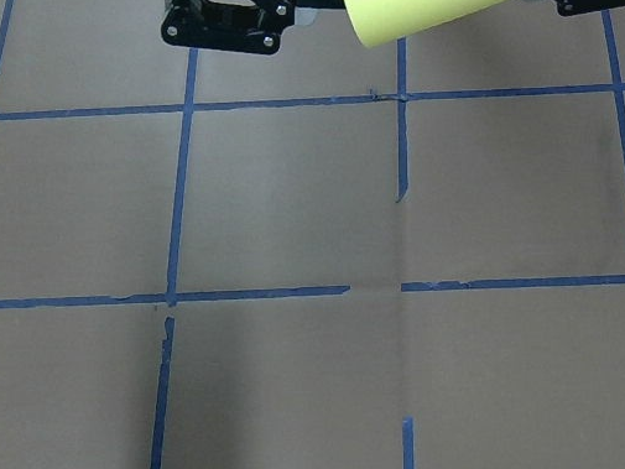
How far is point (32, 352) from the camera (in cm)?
87.5
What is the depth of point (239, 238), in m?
0.918
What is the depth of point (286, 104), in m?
0.987
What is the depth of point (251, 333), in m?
0.870
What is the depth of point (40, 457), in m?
0.830
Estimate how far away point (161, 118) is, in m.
0.989
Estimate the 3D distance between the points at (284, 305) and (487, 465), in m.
0.258
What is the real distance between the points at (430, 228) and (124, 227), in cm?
33.1
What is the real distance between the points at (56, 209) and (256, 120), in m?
0.241
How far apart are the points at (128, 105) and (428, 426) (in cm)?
51.4
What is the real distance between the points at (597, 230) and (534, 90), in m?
0.188
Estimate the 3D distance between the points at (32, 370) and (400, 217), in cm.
40.6
